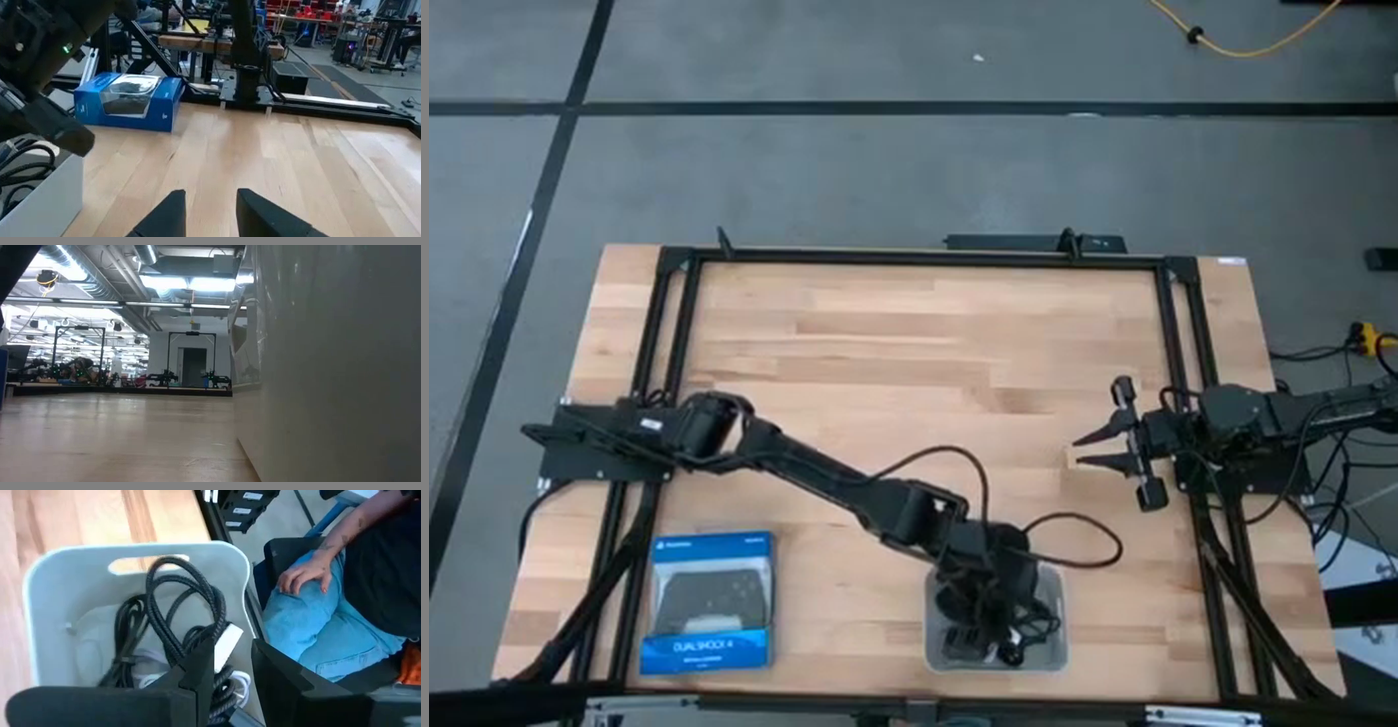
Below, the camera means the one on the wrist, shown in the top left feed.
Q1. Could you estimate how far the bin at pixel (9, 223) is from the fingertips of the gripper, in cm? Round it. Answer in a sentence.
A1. From the fingertips, the distance to the bin at pixel (9, 223) comes to 18 cm.

